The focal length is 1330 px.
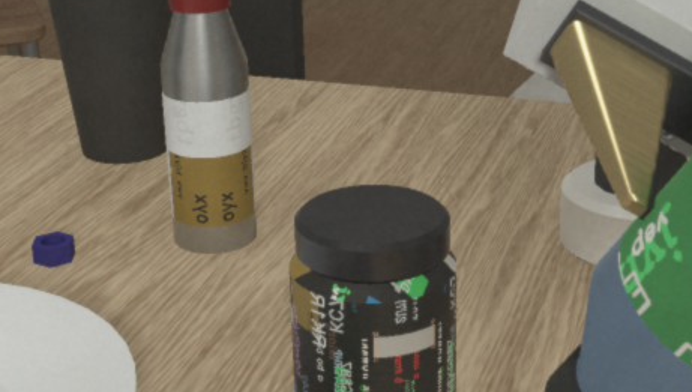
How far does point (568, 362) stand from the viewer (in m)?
0.348

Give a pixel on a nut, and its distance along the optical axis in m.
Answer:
(53, 250), 0.664 m

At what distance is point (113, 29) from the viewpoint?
75.1 cm

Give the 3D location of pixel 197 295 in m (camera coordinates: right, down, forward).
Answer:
(-0.071, 0.047, 0.637)

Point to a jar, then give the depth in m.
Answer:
[376, 337], 0.456 m

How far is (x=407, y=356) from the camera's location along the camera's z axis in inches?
18.17

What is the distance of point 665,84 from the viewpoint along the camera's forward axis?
0.337 m

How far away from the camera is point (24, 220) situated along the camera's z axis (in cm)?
72.2

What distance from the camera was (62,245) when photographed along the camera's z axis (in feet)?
2.189

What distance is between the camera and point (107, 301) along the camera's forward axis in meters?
0.634

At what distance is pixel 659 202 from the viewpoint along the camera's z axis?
30.7 centimetres
